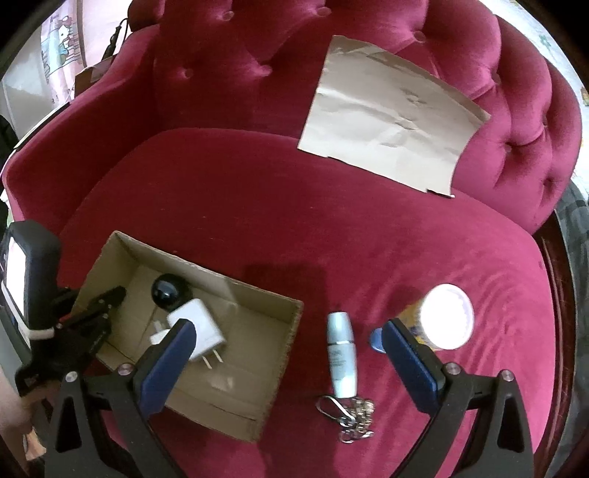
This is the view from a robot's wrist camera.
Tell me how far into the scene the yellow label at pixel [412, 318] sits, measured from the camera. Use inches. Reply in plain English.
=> Its depth is about 7 inches.
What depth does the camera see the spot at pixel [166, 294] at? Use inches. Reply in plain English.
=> Close to 8 inches.
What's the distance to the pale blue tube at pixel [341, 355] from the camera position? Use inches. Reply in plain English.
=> Approximately 8 inches.
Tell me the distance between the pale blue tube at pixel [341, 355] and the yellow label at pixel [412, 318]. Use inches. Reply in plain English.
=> My estimate is 3 inches.
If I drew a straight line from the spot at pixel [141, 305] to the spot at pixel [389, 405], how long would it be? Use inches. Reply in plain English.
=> About 12 inches, straight-line.
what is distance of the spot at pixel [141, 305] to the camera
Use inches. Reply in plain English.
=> 9 inches or so.
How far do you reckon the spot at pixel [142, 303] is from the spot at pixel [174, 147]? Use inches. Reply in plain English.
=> Around 13 inches.
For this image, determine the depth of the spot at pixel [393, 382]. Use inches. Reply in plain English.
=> That's 8 inches.
